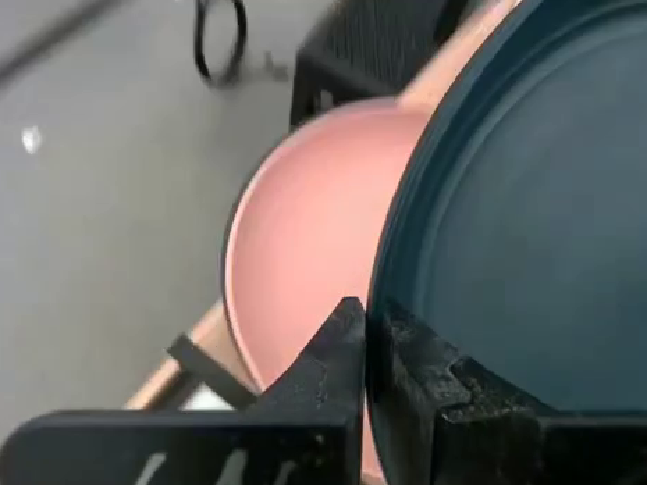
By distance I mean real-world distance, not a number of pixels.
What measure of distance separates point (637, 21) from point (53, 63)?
1.386 metres

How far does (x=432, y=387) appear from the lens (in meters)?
0.064

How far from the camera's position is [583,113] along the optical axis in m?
0.130

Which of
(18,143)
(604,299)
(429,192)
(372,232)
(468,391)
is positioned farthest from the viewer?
(18,143)

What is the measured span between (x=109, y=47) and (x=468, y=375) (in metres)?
1.404

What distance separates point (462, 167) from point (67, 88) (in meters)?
1.311

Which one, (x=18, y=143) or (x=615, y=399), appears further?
(x=18, y=143)

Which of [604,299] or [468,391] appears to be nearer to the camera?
[468,391]

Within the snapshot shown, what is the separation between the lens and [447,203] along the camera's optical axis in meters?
0.124

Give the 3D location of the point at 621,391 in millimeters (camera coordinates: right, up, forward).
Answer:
(103, -52, 153)

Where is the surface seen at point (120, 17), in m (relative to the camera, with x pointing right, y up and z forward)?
(-0.562, 0.623, 1.248)

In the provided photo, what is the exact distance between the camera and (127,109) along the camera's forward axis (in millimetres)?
1164

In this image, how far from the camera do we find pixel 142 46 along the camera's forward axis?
1.227 meters

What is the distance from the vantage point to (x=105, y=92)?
1.171 metres

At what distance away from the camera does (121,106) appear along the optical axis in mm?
1164

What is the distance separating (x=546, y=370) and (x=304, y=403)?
0.369 ft

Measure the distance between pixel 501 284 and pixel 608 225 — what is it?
4.1cm

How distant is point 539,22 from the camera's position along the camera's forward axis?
0.115 meters

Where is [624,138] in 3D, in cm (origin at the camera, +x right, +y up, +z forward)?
(9.2, 3.2, 13.5)

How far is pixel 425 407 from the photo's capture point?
2.52 inches

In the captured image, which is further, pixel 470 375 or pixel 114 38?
pixel 114 38

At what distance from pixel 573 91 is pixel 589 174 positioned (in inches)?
1.00

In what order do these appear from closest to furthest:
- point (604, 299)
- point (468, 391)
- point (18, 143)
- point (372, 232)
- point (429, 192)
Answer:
1. point (468, 391)
2. point (429, 192)
3. point (604, 299)
4. point (372, 232)
5. point (18, 143)
